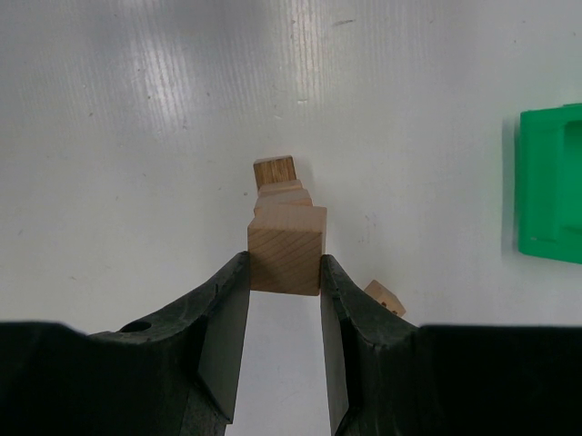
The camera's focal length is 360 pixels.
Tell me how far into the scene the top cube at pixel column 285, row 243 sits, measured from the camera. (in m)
0.14

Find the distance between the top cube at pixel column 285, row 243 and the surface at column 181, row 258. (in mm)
211

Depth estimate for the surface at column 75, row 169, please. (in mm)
301

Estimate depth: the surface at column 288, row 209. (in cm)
16

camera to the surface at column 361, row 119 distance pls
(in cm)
30

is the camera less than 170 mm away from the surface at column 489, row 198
No.

